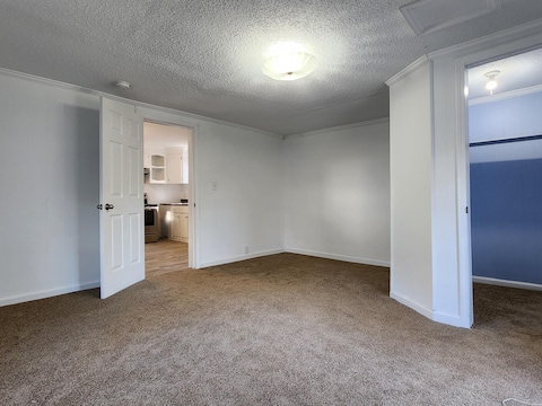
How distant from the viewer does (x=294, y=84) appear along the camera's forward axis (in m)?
3.10

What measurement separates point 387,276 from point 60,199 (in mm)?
3929

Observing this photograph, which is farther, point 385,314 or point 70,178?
point 70,178

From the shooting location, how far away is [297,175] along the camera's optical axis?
549cm

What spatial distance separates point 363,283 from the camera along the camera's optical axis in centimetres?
352

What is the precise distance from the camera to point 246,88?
3192 millimetres

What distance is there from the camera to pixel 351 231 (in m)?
4.78

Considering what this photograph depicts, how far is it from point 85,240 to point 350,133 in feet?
13.2

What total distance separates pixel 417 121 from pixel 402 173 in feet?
1.62

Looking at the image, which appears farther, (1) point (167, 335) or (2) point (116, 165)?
(2) point (116, 165)

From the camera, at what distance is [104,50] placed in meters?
2.30

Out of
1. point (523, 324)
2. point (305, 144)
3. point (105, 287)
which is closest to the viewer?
point (523, 324)

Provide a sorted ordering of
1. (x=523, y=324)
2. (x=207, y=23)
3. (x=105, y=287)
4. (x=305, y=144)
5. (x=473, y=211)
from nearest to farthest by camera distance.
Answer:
(x=207, y=23), (x=523, y=324), (x=105, y=287), (x=473, y=211), (x=305, y=144)

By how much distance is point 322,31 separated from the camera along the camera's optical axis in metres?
2.10

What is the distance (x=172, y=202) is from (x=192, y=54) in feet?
19.9

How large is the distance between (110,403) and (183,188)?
712 centimetres

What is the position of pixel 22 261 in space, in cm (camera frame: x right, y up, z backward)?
(-241, -56, -276)

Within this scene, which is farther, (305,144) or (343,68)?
(305,144)

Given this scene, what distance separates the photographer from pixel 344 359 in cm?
184

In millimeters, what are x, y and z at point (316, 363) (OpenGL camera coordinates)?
(274, -973, -1787)

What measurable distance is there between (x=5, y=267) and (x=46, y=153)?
1.16 m

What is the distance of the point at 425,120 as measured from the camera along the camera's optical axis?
2.55 meters

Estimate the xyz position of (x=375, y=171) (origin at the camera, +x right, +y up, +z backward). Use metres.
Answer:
(1.58, 0.47, -4.53)
